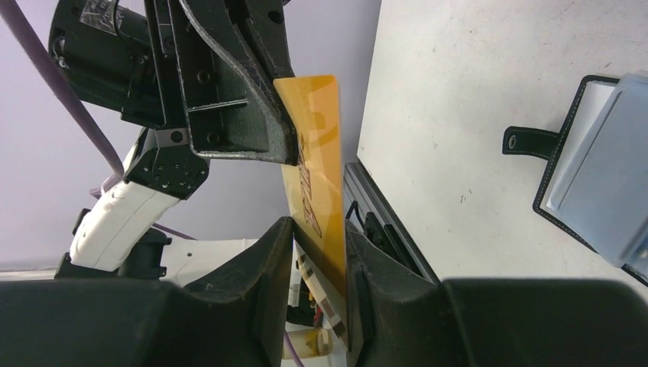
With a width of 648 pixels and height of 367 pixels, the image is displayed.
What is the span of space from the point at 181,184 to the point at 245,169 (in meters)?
0.446

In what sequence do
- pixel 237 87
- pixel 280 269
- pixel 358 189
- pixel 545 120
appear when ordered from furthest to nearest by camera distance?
pixel 358 189 > pixel 545 120 > pixel 237 87 > pixel 280 269

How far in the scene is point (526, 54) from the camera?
27.4cm

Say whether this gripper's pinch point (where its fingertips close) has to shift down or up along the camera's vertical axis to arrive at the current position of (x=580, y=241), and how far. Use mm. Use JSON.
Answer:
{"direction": "down", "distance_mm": 22}

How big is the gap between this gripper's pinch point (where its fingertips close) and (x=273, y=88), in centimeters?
6.1

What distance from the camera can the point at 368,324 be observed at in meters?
0.066

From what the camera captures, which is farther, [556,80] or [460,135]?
[460,135]

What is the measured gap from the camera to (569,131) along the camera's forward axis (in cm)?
22.7

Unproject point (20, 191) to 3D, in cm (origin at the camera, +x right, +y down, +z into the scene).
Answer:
(-59.7, 1.7, 64.9)

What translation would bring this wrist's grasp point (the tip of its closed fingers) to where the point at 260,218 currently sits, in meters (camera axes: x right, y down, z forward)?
(-0.147, 0.068, 0.664)

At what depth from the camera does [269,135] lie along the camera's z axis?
12.0 centimetres

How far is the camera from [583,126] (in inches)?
8.58

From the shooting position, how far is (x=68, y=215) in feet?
2.271

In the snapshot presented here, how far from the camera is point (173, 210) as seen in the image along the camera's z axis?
76.5 cm

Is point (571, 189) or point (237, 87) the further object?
point (571, 189)

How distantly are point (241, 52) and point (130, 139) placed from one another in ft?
2.043

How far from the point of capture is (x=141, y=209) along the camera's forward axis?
0.336 meters

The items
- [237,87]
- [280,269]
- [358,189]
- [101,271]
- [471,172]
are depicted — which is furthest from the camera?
[358,189]

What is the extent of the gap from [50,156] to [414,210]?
67.7cm

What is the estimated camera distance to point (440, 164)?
40.0cm

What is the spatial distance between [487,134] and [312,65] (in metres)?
0.437

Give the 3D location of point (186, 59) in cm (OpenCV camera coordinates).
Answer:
(-6.5, -6.0, 16.1)

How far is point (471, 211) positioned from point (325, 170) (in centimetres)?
29.0

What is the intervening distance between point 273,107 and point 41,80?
662 mm

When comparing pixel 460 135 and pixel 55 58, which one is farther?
pixel 460 135

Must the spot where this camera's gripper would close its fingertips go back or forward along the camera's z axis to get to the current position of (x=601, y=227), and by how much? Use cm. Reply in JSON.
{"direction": "forward", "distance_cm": 5.4}

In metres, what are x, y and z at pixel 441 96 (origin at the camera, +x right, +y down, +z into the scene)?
(0.144, -0.104, 0.398)
